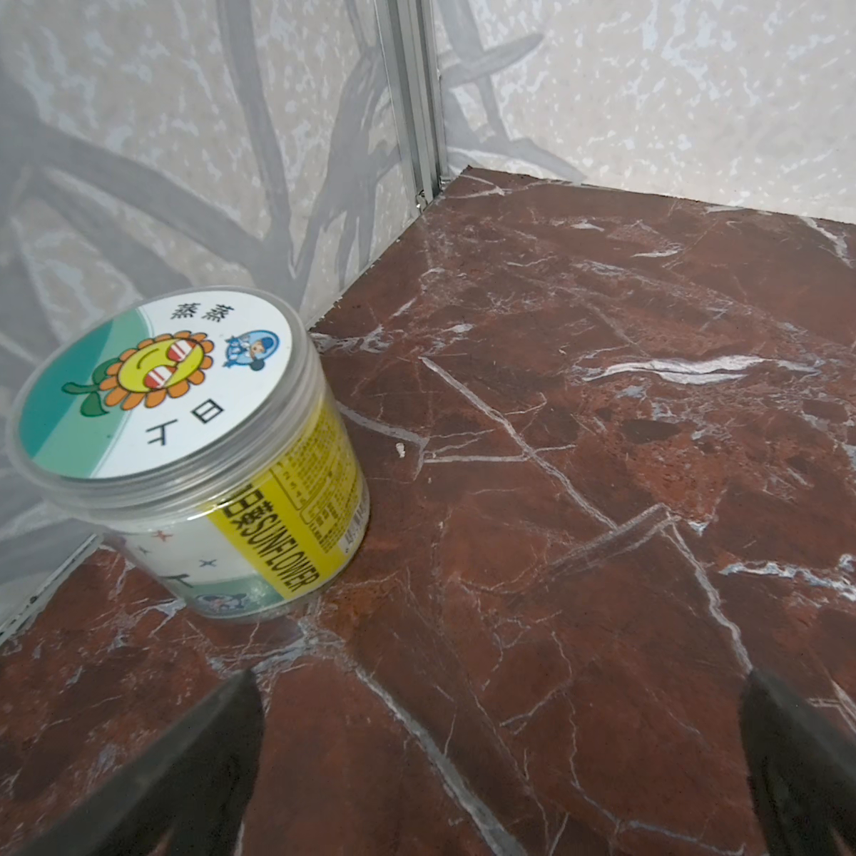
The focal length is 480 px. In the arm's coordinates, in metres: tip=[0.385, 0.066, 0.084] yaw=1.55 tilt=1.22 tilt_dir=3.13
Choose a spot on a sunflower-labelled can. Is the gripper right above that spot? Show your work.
Sunflower-labelled can: at (176, 432)
Going straight down, the gripper lands at: (507, 774)
Offset right in the picture ≈ -0.086 m
Offset up in the picture ≈ 0.059 m
Picture right, in the arm's axes = (cos(yaw), sin(yaw)) = (cos(1.55), sin(1.55)) = (0.021, 1.000)
Picture up, in the arm's axes = (-sin(yaw), cos(yaw)) = (-1.000, 0.021)
Move = offset right * picture right + offset up * picture up = -0.086 * (0.021, 1.000) + 0.059 * (-1.000, 0.021) = (-0.061, -0.085) m
New position = tip + move = (0.385, 0.066) + (-0.061, -0.085) = (0.324, -0.019) m
Length of the move = sqrt((-0.061)^2 + (-0.085)^2) = 0.105 m
Lined up (within 0.02 m)? 0.105 >= 0.02, so no
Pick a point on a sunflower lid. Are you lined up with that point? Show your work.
Sunflower lid: at (166, 376)
Going straight down, the gripper lands at: (507, 774)
Offset right in the picture ≈ -0.098 m
Offset up in the picture ≈ 0.079 m
Picture right, in the arm's axes = (cos(yaw), sin(yaw)) = (cos(1.55), sin(1.55)) = (0.021, 1.000)
Picture up, in the arm's axes = (-sin(yaw), cos(yaw)) = (-1.000, 0.021)
Move = offset right * picture right + offset up * picture up = -0.098 * (0.021, 1.000) + 0.079 * (-1.000, 0.021) = (-0.081, -0.096) m
New position = tip + move = (0.385, 0.066) + (-0.081, -0.096) = (0.304, -0.030) m
Length of the move = sqrt((-0.081)^2 + (-0.096)^2) = 0.126 m
Lined up (within 0.02 m)? 0.126 >= 0.02, so no
